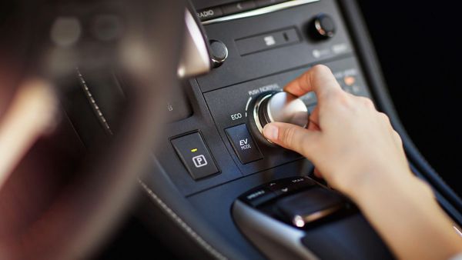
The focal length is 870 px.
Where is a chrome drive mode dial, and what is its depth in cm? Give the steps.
Pixel: (279, 110)
Opposite edges: (253, 108), (308, 111)
Size in the image = √((308 - 253)² + (111 - 108)²) = 55 px
True size ≈ 4.7 cm
Distance = focal length · true size / size in the image = 870 · 4.7 / 55 = 74.3 cm
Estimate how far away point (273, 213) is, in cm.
68.4
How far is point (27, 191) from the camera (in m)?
0.724
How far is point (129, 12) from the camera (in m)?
0.551
